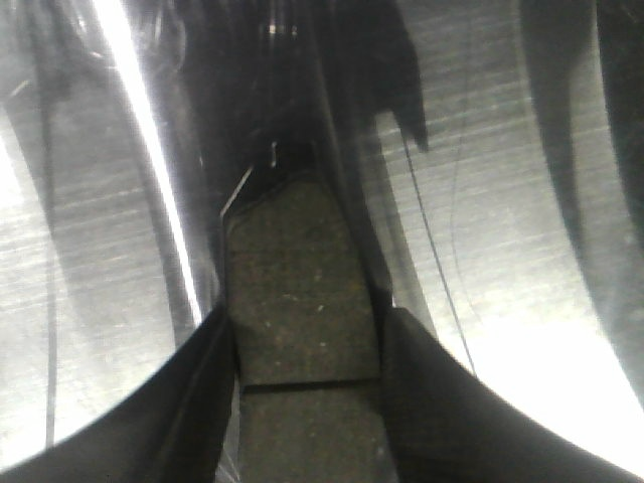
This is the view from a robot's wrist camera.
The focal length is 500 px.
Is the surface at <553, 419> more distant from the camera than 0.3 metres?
no
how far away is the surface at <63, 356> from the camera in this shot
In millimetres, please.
It's about 138 millimetres away.
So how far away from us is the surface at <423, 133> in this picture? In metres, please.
Looks like 0.131 metres.
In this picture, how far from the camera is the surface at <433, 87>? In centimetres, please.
Around 12.8 centimetres.
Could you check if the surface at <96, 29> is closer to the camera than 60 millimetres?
no
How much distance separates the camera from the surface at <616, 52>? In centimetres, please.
Roughly 12.9 centimetres.
